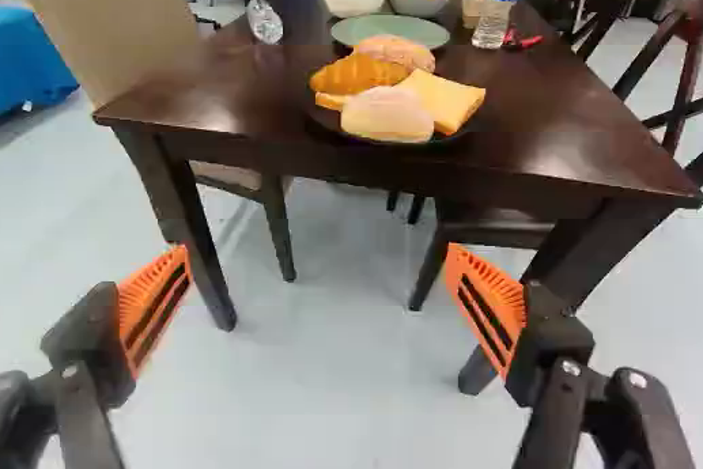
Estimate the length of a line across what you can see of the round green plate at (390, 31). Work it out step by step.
Actual size ≈ 25.3 cm
Endpoints: (332, 29), (449, 33)
Size in the image = √((449 − 332)² + (33 − 29)²) = 117 px
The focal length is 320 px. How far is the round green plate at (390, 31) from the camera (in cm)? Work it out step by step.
Distance from the camera = focal length × actual size ÷ size in the image = 320 × 25.3 ÷ 117 = 69.2 cm
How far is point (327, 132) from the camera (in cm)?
42.9
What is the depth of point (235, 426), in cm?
74.8
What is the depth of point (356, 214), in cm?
124.7
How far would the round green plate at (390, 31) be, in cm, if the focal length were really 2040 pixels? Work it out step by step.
Distance from the camera = focal length × actual size ÷ size in the image = 2040 × 25.3 ÷ 117 = 441.1 cm
